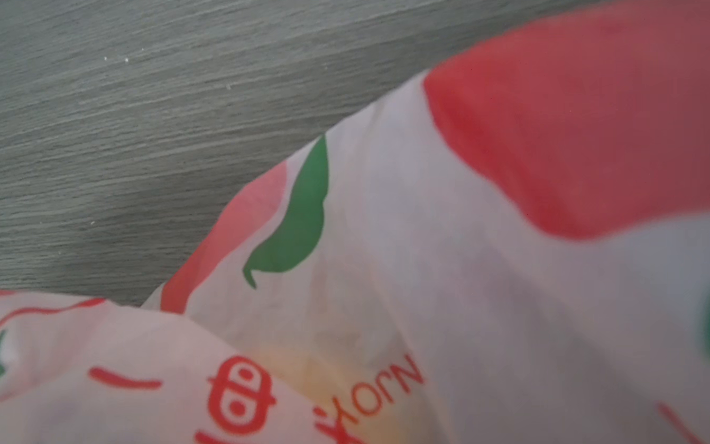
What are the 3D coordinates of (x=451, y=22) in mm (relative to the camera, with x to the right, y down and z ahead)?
(36, -73, 154)

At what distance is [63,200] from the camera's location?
0.16 meters

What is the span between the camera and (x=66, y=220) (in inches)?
6.14

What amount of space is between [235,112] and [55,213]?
107 millimetres

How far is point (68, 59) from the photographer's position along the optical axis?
7.06 inches

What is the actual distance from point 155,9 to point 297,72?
93 mm

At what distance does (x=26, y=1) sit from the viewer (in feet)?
0.64

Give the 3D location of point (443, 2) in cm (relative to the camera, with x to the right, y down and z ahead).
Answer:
(3.3, -8.2, 15.7)

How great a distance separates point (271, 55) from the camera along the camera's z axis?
162mm

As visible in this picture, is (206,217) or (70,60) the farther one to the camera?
(70,60)

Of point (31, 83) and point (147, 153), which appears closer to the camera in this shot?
point (147, 153)

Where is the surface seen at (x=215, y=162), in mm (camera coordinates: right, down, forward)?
(-64, -25, 153)

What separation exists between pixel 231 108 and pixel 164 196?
1.94 inches

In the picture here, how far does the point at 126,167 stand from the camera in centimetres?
15.8

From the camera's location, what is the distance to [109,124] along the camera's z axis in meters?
0.17

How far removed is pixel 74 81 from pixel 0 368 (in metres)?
0.18

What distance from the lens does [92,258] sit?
5.88 inches

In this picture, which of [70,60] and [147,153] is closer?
[147,153]

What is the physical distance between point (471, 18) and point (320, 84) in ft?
0.20

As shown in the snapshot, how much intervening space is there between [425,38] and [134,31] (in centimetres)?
14.9

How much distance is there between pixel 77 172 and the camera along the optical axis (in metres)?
0.16
